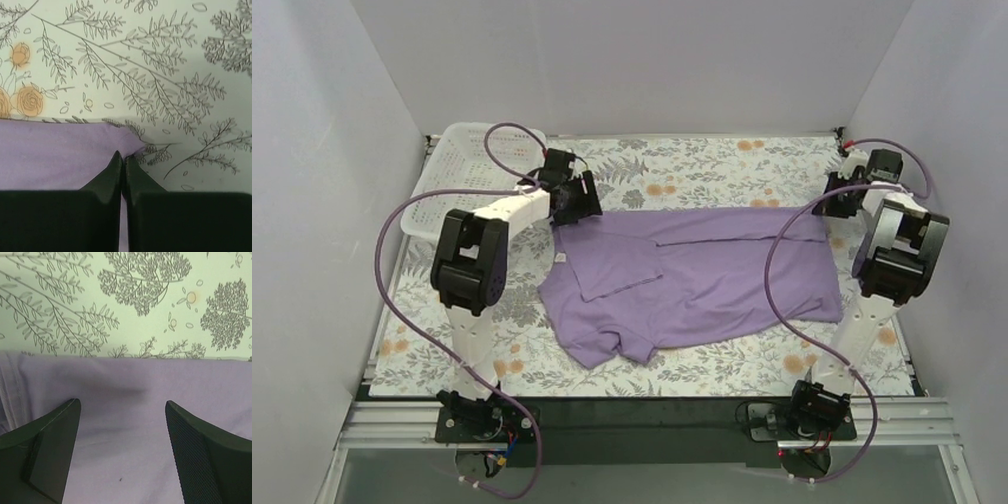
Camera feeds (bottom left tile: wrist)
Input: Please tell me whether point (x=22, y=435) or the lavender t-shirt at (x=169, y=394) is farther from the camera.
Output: lavender t-shirt at (x=169, y=394)
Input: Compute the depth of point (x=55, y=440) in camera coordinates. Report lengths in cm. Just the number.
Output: 9.9
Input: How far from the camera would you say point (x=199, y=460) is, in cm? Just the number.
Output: 8.2
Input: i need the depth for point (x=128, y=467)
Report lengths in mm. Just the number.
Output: 187
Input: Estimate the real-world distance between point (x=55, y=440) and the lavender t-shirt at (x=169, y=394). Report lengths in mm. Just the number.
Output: 115
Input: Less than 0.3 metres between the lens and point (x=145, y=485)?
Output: yes
